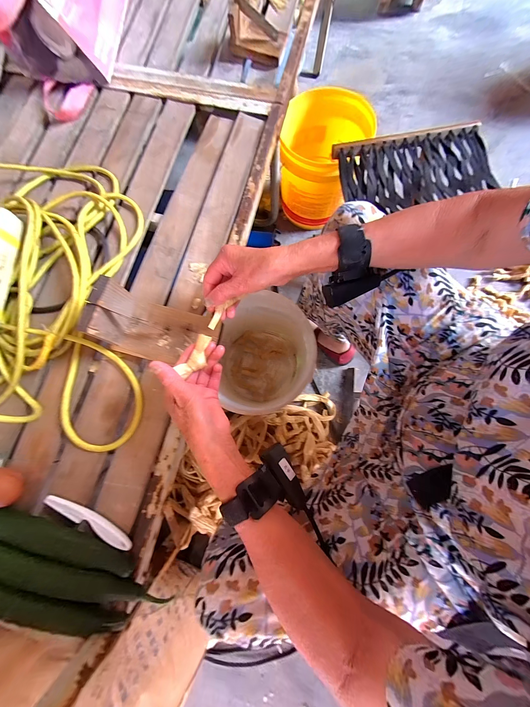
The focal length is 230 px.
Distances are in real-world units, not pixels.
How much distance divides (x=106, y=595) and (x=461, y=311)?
581mm

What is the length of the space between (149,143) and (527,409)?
69.1 centimetres

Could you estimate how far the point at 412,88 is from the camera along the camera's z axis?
3.015 feet

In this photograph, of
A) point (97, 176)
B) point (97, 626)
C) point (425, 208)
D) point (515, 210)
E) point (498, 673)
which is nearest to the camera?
point (498, 673)

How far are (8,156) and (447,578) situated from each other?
3.179 ft

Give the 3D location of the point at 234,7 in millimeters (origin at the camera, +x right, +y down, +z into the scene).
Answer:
(-56, -627, 417)

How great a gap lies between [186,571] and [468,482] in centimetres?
65.5

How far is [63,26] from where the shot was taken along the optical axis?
41.5 centimetres

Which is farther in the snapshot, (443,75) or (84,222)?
(443,75)

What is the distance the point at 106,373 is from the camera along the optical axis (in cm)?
36.2

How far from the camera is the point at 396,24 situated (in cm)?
101.0

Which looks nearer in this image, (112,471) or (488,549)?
(488,549)

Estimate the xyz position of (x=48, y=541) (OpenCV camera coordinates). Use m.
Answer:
(-0.278, 0.241, 0.296)

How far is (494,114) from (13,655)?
6.135 ft

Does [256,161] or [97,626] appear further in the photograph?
[256,161]

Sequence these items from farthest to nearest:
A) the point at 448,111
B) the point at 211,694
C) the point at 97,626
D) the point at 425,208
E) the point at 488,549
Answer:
1. the point at 448,111
2. the point at 211,694
3. the point at 97,626
4. the point at 425,208
5. the point at 488,549

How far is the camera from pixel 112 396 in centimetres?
35.6

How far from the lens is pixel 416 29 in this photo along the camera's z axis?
3.254 ft

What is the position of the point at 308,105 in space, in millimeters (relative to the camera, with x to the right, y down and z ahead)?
(120, -685, 635)

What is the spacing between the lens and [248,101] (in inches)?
18.19

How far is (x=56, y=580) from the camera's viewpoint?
28.1 centimetres

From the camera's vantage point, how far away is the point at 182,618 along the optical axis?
1.563 ft

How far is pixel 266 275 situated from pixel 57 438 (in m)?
0.393
